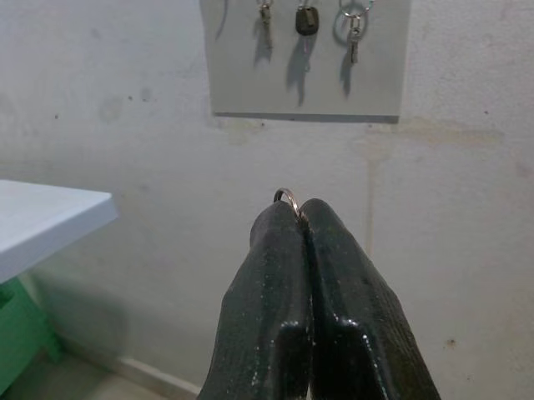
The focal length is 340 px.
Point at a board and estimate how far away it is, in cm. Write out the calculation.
Position in the image: (306, 82)
Endpoints: (206, 61), (405, 61)
Apparent size = 405 - 206 = 199 px
Physical size ~ 30.0 cm
Depth = focal length * physical size / apparent size = 340 * 30.0 / 199 = 51.3 cm
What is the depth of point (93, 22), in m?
0.623
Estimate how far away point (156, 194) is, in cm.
71.5
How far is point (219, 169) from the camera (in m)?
0.619
